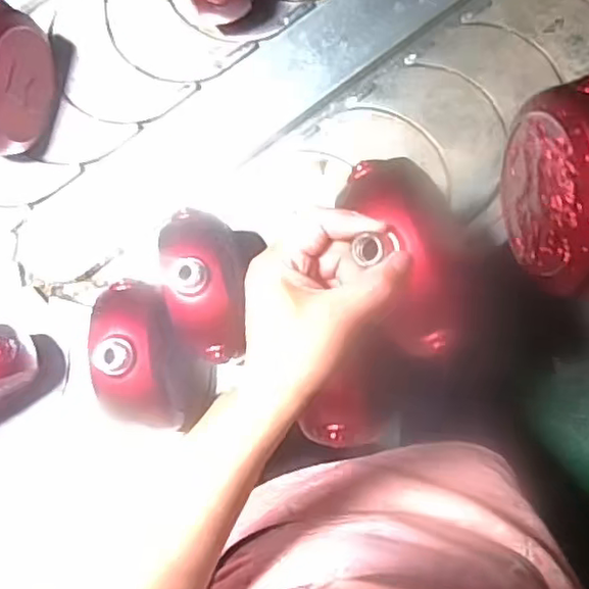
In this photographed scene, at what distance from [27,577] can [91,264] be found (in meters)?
0.340

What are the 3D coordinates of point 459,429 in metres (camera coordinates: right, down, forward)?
(0.237, 0.191, 0.903)

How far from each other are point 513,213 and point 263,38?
371 millimetres

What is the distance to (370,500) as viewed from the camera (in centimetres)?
58.4

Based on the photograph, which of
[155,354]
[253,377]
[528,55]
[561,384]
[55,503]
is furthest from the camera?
[561,384]

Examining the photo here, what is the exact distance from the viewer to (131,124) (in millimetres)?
691

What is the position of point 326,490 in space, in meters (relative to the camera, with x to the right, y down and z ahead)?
(0.031, 0.183, 0.603)

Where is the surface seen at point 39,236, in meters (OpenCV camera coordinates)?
(-0.266, -0.062, 0.691)

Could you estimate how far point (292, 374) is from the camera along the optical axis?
1.209 feet

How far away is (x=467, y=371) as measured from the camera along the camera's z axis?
897 millimetres

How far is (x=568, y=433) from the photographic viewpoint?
1.257m

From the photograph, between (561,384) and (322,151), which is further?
(561,384)

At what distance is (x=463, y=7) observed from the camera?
25.94 inches

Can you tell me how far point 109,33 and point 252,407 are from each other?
0.514 meters

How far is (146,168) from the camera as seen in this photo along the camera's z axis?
0.686 meters

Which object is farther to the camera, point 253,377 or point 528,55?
point 528,55

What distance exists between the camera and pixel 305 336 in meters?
0.362

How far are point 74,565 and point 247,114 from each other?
532mm

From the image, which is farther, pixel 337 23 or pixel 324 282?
pixel 337 23

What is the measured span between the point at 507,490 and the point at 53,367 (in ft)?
1.553

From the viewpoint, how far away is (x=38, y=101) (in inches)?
26.37

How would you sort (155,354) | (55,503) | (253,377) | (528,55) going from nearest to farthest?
1. (253,377)
2. (155,354)
3. (528,55)
4. (55,503)

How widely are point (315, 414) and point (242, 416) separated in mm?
98
